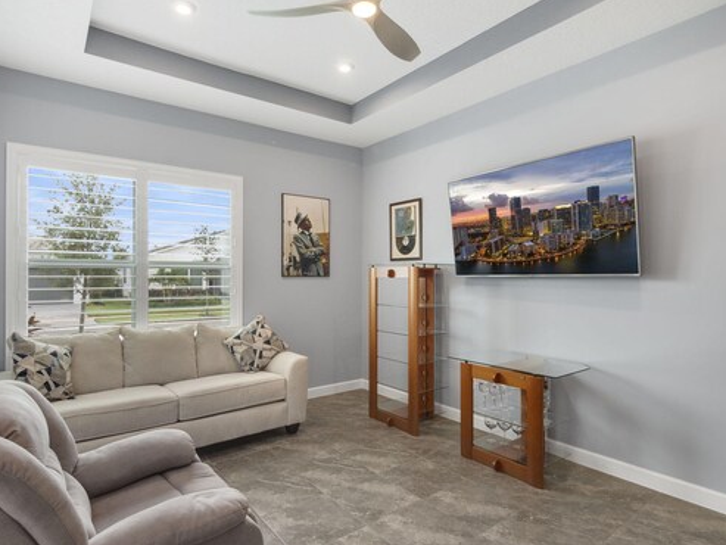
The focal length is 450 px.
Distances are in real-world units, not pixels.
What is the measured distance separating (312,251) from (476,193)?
6.38ft

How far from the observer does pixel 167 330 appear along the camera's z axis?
385 cm

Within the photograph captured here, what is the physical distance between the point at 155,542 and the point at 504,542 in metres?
1.76

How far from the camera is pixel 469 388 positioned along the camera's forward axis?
338 centimetres

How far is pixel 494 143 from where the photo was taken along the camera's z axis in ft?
12.7

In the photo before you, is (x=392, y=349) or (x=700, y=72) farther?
(x=392, y=349)

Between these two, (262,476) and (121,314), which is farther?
(121,314)

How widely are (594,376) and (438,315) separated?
1.52 m

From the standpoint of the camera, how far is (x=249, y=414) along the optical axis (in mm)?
3586

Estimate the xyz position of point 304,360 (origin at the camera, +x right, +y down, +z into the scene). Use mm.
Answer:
(-509, 759, 3925)

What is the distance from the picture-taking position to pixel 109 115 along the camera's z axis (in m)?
3.79

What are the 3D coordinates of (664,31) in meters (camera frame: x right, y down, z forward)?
(1.86, -1.49, 2.81)

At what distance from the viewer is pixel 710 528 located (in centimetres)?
242

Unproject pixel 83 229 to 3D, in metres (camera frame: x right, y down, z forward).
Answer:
(-2.26, -0.35, 3.69)

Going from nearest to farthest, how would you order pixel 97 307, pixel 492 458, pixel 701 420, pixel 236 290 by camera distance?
1. pixel 701 420
2. pixel 492 458
3. pixel 97 307
4. pixel 236 290

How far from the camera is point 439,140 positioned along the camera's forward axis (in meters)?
4.39

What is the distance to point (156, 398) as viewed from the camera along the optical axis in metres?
3.23

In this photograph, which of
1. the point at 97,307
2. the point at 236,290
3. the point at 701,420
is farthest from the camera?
the point at 236,290

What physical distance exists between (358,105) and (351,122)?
0.60 feet

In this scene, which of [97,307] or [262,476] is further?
[97,307]

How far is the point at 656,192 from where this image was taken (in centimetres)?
286

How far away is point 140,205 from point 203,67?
50.4 inches

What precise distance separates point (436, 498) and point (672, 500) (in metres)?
1.42
